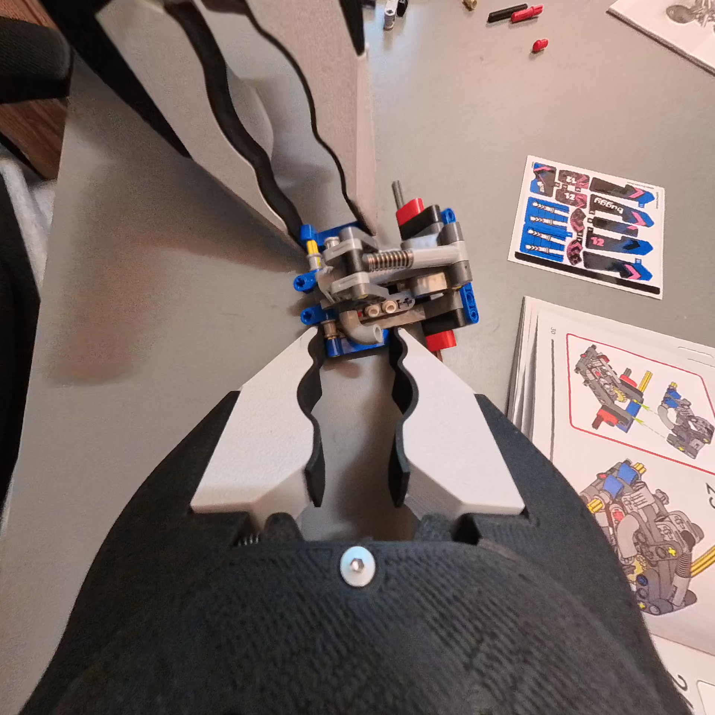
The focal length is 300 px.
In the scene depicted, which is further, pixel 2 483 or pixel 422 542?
pixel 2 483

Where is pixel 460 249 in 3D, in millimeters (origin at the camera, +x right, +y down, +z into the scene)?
(41, -43, 118)

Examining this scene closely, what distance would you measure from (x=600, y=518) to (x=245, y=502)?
130mm

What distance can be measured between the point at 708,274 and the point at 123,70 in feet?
0.951

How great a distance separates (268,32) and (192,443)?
0.124 m

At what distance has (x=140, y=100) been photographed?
10.8 cm

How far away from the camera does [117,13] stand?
0.092 metres

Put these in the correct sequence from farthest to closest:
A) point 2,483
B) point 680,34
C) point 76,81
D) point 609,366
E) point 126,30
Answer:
point 680,34, point 76,81, point 2,483, point 609,366, point 126,30

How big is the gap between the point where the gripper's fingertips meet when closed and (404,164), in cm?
11.4

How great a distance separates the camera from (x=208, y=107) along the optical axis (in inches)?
4.27

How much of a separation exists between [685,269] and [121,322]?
1.014 feet

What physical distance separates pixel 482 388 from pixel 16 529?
21.6 centimetres

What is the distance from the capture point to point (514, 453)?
0.241ft

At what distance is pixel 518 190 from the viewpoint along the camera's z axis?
0.599 ft

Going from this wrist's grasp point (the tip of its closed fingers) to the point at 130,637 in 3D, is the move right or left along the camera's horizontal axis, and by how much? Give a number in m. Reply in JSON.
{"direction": "left", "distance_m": 0.032}

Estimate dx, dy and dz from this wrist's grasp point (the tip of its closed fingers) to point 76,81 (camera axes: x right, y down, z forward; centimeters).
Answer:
(-18.5, -16.7, 4.5)

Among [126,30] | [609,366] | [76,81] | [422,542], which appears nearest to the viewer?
[422,542]

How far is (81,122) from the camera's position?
18.9 centimetres

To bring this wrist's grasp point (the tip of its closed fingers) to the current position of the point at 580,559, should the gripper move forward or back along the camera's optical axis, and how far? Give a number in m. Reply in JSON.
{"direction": "back", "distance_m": 0.098}

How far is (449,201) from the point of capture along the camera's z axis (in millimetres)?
180

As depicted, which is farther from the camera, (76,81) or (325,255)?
(76,81)

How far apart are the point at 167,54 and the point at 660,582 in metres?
0.251

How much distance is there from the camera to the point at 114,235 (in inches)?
6.61

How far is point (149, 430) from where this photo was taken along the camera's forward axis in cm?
14.0

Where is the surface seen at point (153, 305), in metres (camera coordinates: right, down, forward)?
(-0.107, -0.027, 0.157)

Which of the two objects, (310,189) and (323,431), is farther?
(310,189)

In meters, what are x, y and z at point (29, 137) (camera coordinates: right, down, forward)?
(-0.713, -0.478, 0.651)
